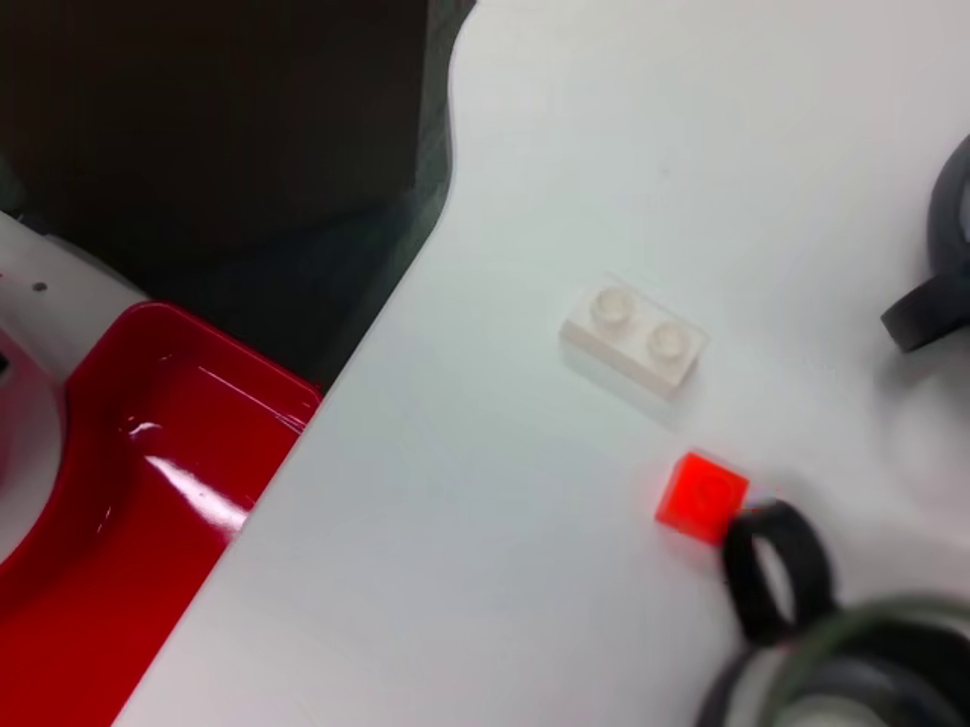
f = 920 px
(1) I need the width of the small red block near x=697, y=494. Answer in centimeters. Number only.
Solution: 1.6
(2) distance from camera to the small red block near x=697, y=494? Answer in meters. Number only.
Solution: 0.209
